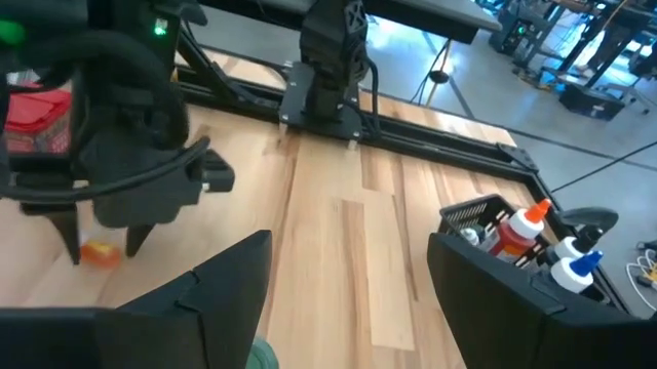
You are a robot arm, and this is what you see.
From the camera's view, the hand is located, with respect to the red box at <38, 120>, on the right.
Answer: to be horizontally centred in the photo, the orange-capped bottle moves left.
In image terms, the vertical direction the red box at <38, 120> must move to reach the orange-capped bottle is down.
